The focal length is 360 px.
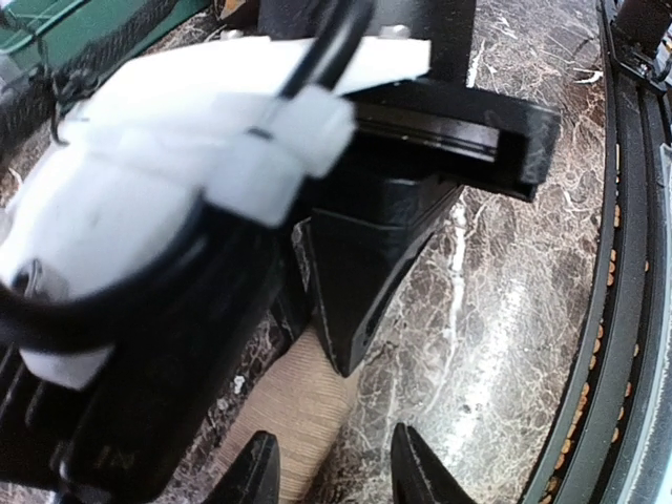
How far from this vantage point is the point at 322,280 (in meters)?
0.09

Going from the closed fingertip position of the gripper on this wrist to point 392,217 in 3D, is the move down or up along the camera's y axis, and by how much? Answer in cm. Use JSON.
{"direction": "up", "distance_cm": 6.1}

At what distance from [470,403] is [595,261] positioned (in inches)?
4.38

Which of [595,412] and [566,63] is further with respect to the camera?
[566,63]

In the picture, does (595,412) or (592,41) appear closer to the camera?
(595,412)

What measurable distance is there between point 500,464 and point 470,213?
12.6cm

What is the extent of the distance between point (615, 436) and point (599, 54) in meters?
0.36

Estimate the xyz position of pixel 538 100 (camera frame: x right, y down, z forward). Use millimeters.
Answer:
(158, -115, 222)

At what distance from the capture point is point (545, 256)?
0.17 m

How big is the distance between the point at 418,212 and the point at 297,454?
0.08m

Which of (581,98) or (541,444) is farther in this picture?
(581,98)

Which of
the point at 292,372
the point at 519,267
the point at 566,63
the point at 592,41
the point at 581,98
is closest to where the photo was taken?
the point at 292,372

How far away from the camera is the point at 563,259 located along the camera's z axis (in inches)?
6.58

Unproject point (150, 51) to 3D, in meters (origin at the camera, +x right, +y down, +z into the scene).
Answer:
(-0.161, -0.184, 0.266)

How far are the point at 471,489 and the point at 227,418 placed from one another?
4.37 inches

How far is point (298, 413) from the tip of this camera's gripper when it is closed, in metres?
0.02

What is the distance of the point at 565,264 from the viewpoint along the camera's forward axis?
0.17 metres

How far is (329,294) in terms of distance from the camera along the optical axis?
8.8 cm

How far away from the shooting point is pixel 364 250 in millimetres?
74

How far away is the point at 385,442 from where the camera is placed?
0.14 meters

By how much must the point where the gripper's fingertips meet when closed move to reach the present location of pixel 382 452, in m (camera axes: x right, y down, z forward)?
(0.021, 0.029, 0.041)

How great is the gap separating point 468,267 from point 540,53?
24.1 cm

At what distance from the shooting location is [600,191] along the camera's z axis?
0.610 ft

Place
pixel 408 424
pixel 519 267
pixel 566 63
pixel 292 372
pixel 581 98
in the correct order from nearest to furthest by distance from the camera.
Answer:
pixel 292 372, pixel 408 424, pixel 519 267, pixel 581 98, pixel 566 63

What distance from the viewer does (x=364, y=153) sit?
0.07m

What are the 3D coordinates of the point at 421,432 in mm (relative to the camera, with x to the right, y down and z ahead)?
(40, 76, 137)

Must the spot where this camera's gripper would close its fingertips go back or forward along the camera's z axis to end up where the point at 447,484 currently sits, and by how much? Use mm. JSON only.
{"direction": "back", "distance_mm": 31}
